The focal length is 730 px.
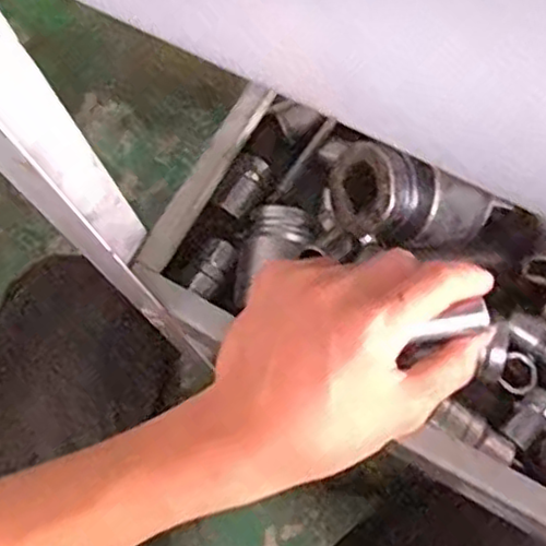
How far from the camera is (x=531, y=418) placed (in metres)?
0.38

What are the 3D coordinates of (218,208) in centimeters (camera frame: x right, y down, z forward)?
(-3.0, -3.6, 39.6)

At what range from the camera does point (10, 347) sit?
59.2 centimetres

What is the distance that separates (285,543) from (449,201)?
1.728ft

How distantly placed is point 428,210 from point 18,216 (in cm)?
64.2

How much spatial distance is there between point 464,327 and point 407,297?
0.05m

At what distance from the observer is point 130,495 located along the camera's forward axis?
0.988ft

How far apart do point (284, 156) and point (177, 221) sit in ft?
0.29

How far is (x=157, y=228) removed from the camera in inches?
14.20

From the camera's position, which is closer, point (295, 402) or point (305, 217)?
point (295, 402)

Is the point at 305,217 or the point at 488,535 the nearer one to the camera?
the point at 305,217

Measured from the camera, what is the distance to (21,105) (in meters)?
0.21

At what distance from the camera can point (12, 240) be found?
856mm

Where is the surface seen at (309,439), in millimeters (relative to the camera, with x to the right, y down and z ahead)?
(14, 65, 301)

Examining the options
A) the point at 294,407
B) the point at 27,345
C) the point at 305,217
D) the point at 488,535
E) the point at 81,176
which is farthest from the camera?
the point at 27,345

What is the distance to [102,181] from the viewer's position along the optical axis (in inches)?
11.35

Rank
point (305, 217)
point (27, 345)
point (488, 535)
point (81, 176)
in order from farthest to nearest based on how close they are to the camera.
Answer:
point (27, 345) → point (488, 535) → point (305, 217) → point (81, 176)

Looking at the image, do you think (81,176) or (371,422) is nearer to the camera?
(81,176)

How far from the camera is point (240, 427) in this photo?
0.31 metres

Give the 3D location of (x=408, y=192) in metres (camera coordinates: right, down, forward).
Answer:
(0.063, -0.038, 0.337)

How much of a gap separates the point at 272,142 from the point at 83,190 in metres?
0.16

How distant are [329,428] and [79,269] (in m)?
0.35

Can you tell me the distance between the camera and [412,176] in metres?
0.34
